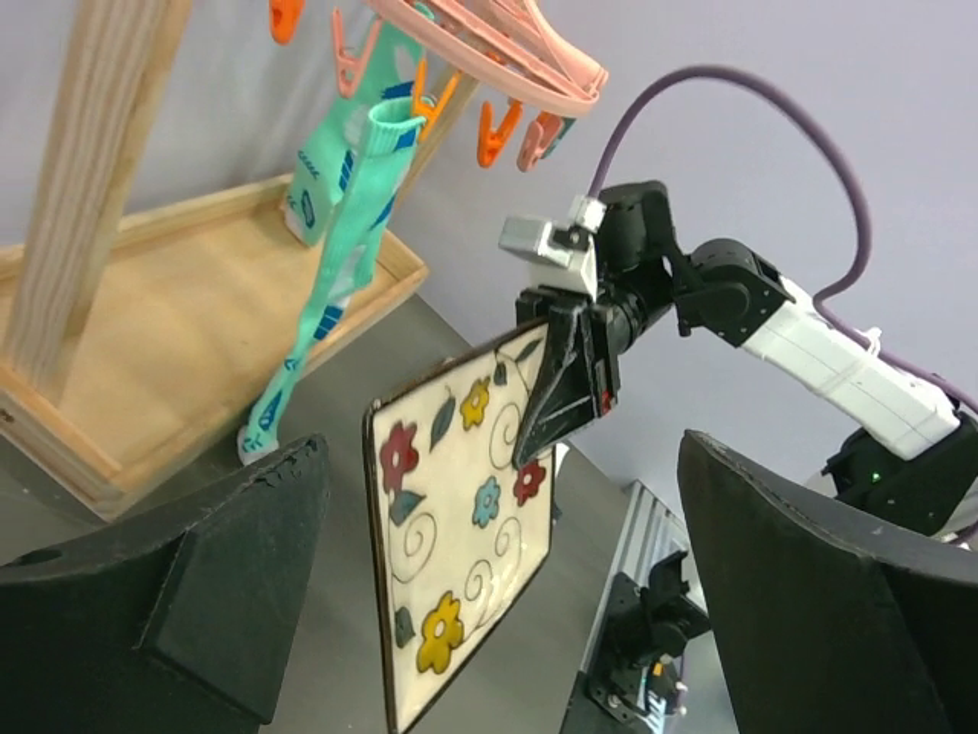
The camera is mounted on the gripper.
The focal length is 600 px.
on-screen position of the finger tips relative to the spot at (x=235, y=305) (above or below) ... below
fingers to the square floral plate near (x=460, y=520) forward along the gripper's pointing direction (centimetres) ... 8.7
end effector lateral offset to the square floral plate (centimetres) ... left by 2.5
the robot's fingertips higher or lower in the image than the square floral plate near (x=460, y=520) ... higher
